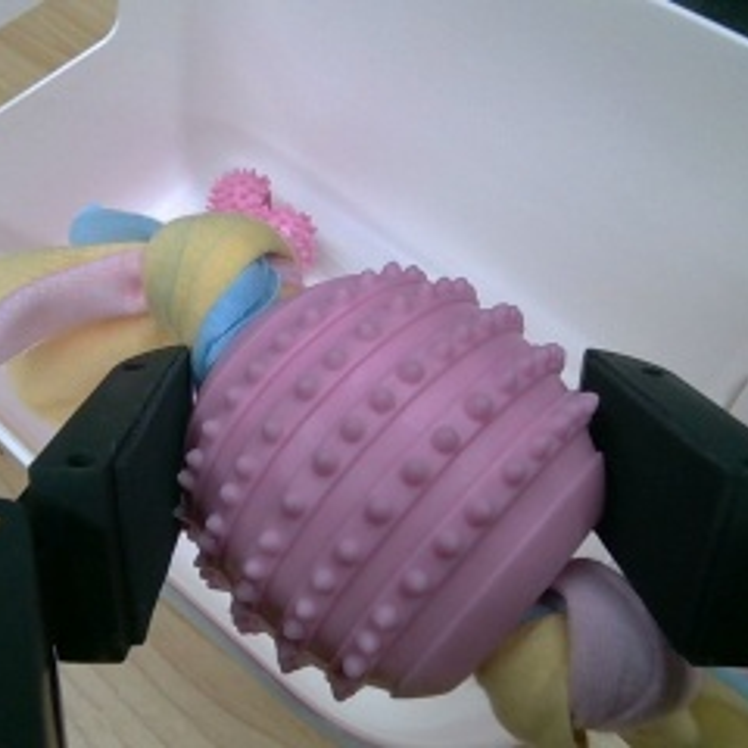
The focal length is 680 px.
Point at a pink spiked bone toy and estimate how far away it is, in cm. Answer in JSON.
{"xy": [391, 475], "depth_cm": 7.4}
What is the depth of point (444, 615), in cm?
7.5
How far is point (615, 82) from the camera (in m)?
0.19
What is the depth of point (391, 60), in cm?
24.1
